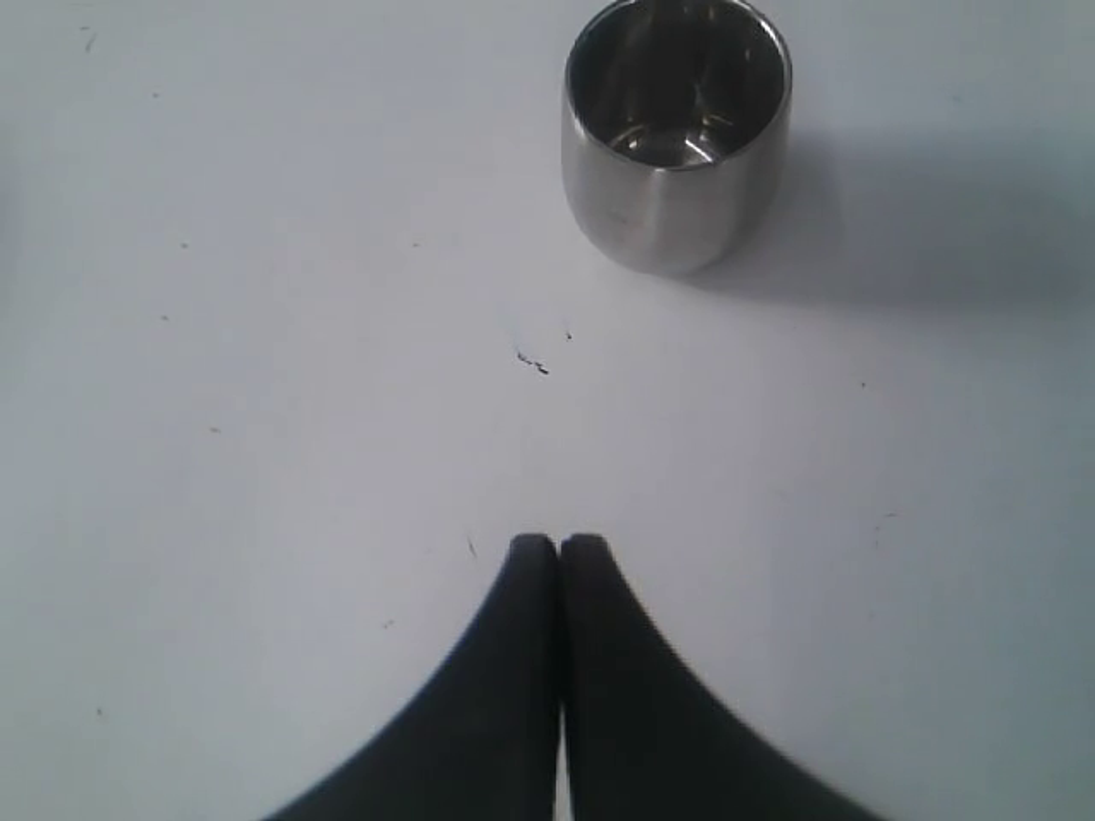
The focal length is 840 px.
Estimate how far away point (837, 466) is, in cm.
28.4
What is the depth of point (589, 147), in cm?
25.2
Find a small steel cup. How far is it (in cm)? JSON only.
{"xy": [678, 84], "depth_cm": 29.8}
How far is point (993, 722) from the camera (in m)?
0.249
